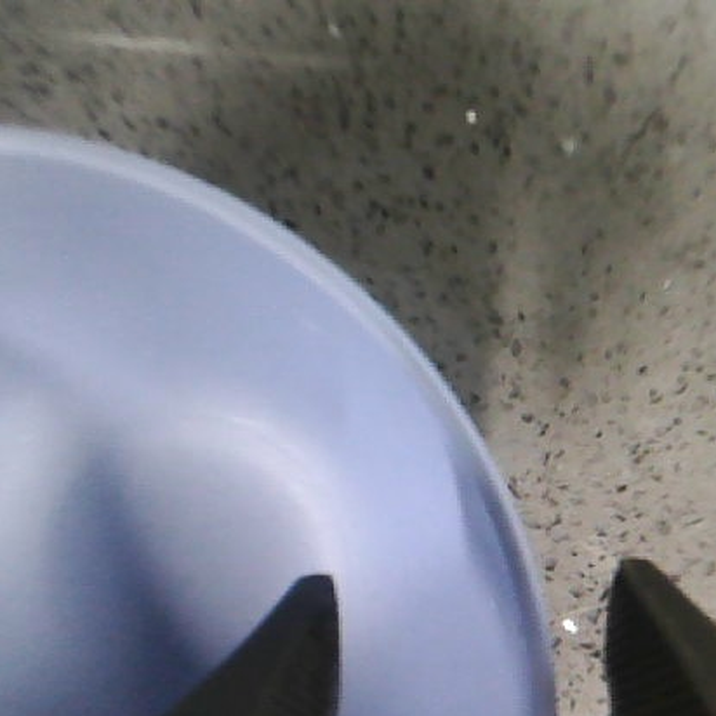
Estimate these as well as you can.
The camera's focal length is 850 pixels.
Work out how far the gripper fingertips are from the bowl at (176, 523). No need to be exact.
0.08m
